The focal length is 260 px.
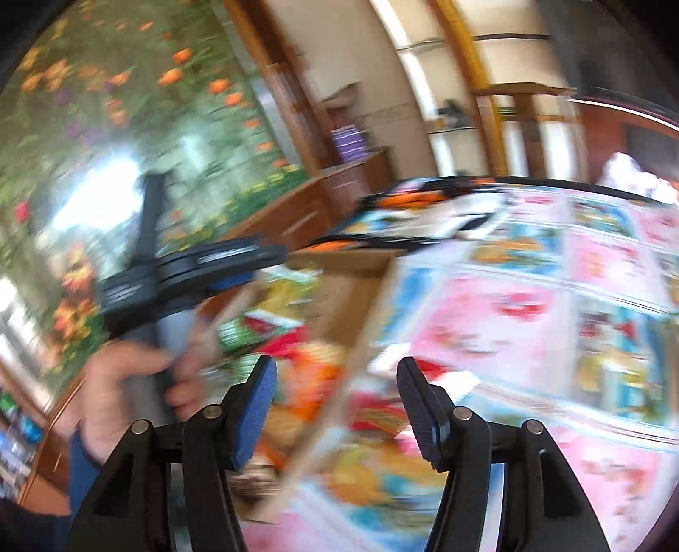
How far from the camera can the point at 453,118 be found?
3.417 ft

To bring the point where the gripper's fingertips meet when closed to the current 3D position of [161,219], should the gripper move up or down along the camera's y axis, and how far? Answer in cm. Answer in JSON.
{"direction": "up", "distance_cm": 8.6}

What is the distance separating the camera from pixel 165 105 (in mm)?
727

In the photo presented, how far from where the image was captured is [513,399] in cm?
14.7

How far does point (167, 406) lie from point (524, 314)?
0.988 ft

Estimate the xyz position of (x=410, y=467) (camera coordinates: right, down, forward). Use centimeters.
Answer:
(5.1, 11.9, 14.4)

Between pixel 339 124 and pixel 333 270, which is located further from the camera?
pixel 339 124

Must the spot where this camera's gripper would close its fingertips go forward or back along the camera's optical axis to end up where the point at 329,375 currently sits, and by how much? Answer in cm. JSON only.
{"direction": "forward", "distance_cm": 7.3}

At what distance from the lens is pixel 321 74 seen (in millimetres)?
1345

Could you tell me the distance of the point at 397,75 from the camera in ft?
3.679

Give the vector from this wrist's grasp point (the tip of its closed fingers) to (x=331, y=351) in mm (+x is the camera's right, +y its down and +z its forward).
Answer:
(-4, 14, 94)

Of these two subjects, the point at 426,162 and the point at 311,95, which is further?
the point at 426,162

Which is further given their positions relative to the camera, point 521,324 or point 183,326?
point 521,324

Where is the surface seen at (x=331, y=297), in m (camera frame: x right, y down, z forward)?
(-0.005, 0.005, 0.321)

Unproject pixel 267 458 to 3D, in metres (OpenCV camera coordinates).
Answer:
(-0.049, 0.120, 0.158)

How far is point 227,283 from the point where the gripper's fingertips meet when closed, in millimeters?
94

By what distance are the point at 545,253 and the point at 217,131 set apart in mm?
1293

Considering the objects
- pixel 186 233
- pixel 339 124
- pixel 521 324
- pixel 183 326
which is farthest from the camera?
pixel 339 124

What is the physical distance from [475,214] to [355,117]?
1.601m

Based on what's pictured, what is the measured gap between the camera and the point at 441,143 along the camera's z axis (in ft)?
3.879

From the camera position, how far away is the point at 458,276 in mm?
277

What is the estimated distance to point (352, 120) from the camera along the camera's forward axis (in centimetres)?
151.9

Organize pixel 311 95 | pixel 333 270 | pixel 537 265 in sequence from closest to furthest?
pixel 537 265 → pixel 333 270 → pixel 311 95

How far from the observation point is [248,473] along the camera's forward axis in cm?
15.3

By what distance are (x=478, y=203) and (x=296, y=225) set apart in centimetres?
104.6

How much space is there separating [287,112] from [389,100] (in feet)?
2.202

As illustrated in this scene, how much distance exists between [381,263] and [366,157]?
1.331 meters
